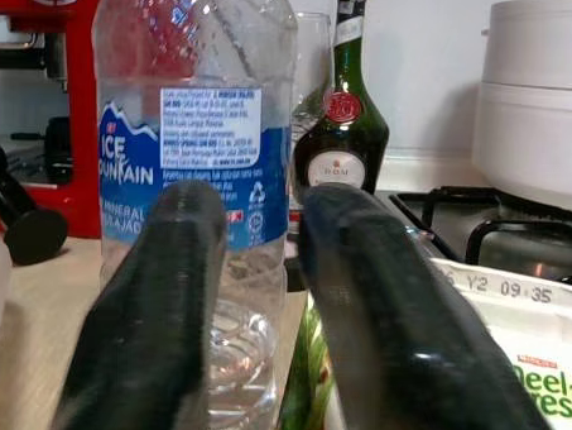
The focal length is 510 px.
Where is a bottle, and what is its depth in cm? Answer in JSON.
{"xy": [195, 30], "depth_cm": 13.3}
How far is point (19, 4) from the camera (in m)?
0.409
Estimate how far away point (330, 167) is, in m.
0.493
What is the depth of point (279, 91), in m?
0.143
